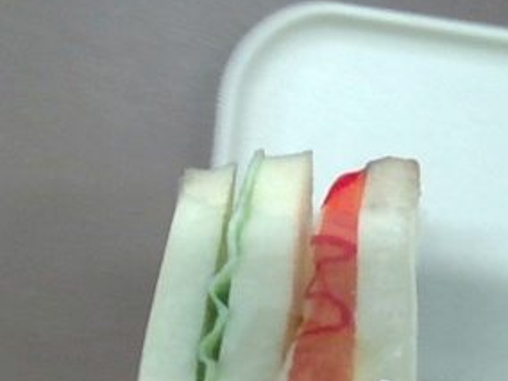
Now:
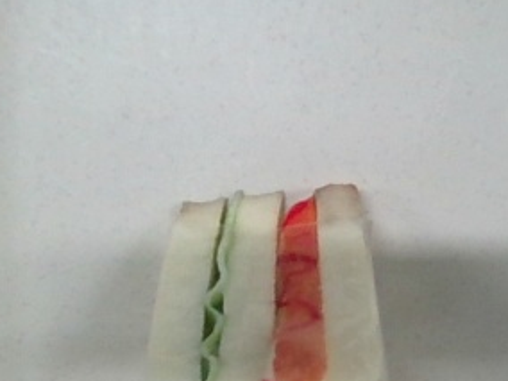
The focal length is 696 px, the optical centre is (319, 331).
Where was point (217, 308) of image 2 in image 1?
moved
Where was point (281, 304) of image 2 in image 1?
moved
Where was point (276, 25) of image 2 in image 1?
[475, 110]
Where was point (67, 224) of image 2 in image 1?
hidden
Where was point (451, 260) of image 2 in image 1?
out of view
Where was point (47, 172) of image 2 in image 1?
hidden
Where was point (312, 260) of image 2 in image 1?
moved
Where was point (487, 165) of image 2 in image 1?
out of view
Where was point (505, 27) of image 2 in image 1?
out of view
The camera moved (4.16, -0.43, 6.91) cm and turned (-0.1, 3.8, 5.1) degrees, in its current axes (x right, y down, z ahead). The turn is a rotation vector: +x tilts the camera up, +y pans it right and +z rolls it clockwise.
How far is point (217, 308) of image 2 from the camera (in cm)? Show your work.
Same point in image 1: it moved, so can't triangulate
Depth by eye ≈ 14.3 cm
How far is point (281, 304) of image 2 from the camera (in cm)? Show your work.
Same point in image 1: it moved, so can't triangulate
Depth by eye ≈ 14.1 cm
